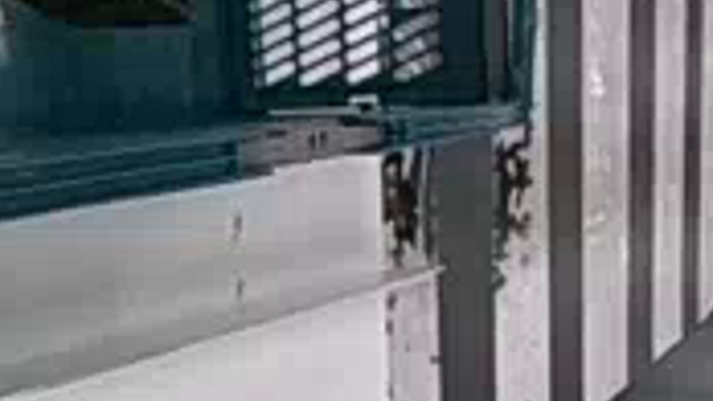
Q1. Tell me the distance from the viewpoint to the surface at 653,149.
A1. ~3.85 m

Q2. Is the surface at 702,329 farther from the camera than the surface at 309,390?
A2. yes

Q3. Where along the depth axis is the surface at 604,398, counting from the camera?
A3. ~3.34 m

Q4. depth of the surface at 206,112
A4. ~0.45 m

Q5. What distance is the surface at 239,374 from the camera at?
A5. ~0.48 m

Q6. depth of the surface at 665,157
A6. ~4.04 m

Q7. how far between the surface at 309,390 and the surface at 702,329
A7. ~4.76 m

